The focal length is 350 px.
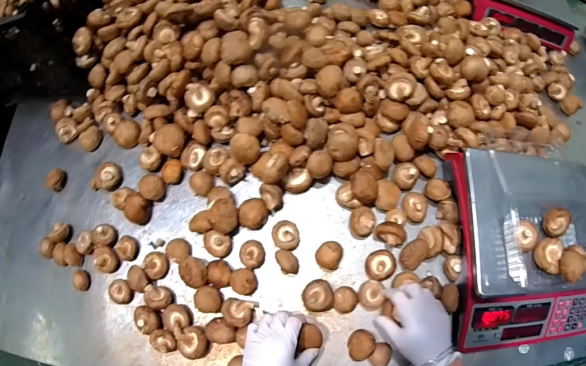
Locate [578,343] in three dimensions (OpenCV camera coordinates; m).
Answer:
(0.538, 0.295, 0.436)

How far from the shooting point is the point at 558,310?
40.6 cm

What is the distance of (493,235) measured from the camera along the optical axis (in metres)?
0.410

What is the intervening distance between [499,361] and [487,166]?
0.329 meters

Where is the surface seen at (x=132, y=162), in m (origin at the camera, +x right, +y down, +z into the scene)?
(-0.291, -0.046, 0.576)

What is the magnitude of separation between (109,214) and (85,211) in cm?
6.8

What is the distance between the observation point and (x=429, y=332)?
38.2 cm

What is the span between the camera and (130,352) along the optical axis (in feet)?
1.574

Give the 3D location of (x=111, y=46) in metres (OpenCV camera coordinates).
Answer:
(-0.349, -0.262, 0.550)

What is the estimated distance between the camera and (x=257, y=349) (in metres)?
0.392

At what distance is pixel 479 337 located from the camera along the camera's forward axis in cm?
41.6

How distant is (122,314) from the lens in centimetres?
50.0

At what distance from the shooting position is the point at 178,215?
55.8 centimetres

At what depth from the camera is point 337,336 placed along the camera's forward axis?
1.551ft
